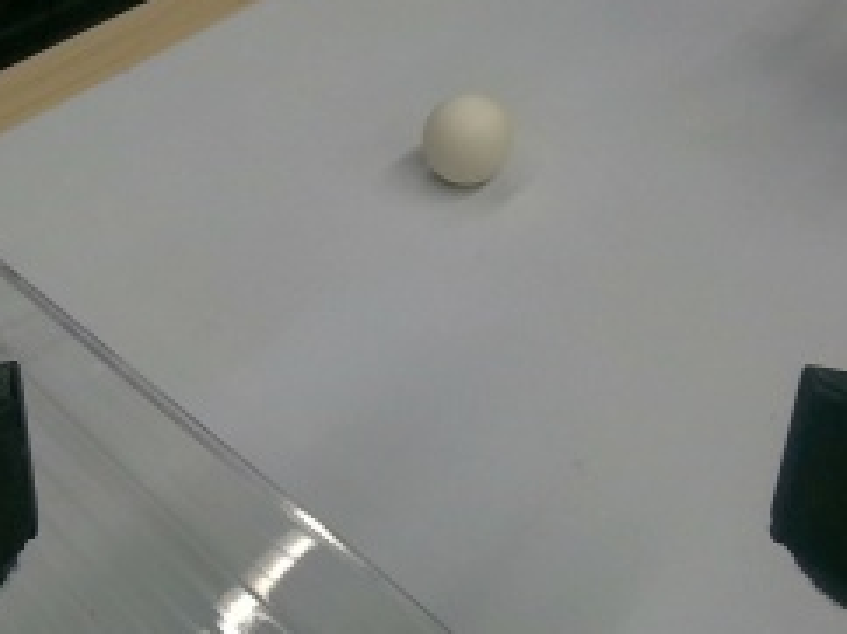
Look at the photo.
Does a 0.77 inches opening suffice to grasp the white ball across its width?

nope

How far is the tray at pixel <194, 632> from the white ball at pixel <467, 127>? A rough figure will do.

Close to 9 inches.

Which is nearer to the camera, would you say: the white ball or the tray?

I'd say the tray.

